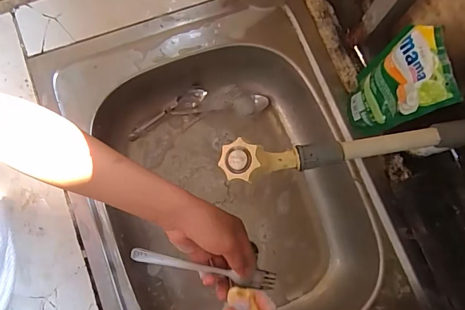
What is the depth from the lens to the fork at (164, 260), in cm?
43.4
